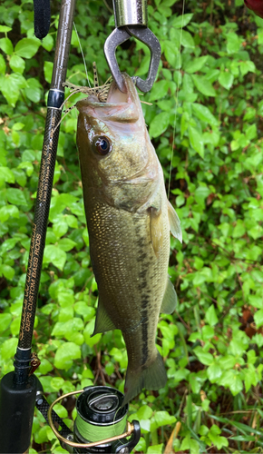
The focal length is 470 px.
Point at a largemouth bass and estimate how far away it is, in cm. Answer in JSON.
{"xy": [126, 227], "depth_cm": 52.3}
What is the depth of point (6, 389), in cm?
50.5
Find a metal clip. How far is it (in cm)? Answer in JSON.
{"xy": [123, 37], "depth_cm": 44.2}
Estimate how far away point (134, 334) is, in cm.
55.8
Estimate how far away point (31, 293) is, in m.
0.52
